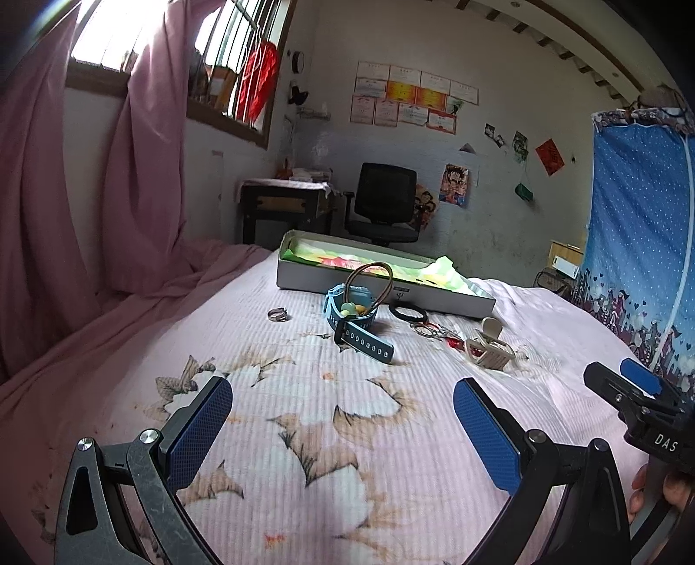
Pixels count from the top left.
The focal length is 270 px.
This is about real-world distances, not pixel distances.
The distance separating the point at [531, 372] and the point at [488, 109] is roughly 105.3 inches.
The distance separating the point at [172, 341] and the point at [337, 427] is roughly 7.6 inches.
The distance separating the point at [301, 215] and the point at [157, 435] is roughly 47.0 inches.
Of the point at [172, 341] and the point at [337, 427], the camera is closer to the point at [337, 427].
